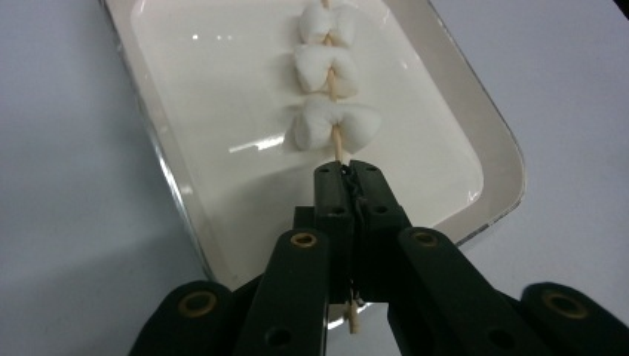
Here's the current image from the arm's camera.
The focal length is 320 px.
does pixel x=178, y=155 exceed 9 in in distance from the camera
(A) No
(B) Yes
(A) No
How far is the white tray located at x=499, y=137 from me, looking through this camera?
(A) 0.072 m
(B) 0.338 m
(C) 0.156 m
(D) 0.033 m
(C) 0.156 m
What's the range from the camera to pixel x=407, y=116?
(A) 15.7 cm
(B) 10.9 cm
(A) 15.7 cm
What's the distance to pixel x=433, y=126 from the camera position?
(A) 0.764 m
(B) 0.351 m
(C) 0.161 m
(C) 0.161 m
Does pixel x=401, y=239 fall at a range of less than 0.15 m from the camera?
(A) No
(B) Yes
(B) Yes
